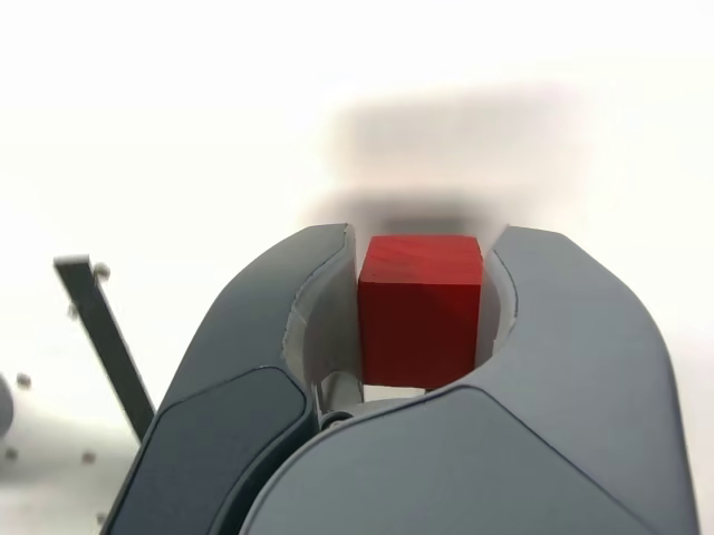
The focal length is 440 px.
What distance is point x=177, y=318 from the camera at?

9.5 inches

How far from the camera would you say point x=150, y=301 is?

9.3 inches

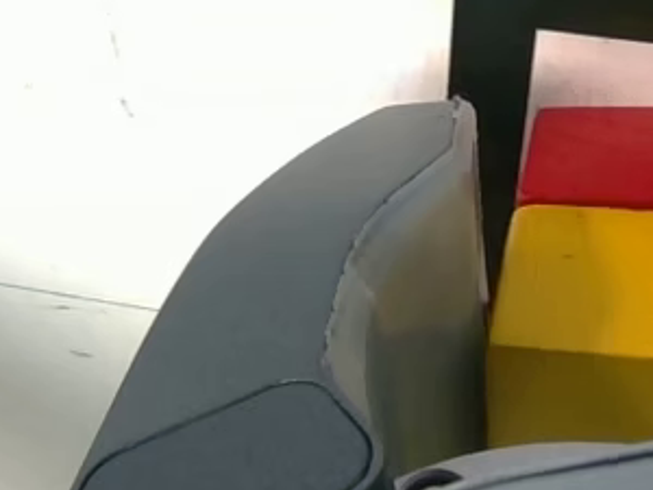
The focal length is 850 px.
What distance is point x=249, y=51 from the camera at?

7.5 inches

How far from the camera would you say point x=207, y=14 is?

7.5 inches

